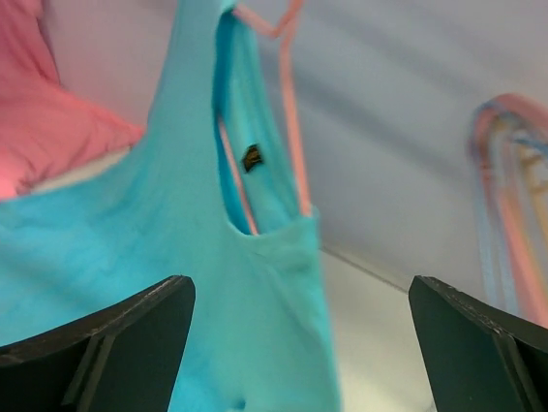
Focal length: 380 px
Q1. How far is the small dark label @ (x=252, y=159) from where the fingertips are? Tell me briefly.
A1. Looks like 15 centimetres.

